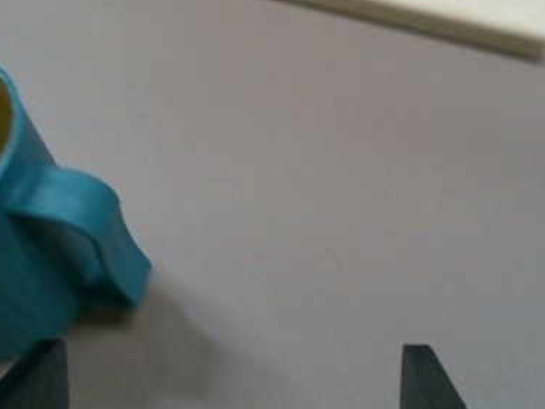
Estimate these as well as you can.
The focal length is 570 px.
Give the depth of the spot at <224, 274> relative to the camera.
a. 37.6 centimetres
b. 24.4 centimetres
b
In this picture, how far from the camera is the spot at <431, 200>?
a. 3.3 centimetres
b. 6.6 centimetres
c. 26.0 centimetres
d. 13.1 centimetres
c
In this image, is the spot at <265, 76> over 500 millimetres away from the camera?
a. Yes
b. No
b
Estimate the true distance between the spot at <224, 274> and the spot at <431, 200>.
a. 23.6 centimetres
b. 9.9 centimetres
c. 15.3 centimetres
b
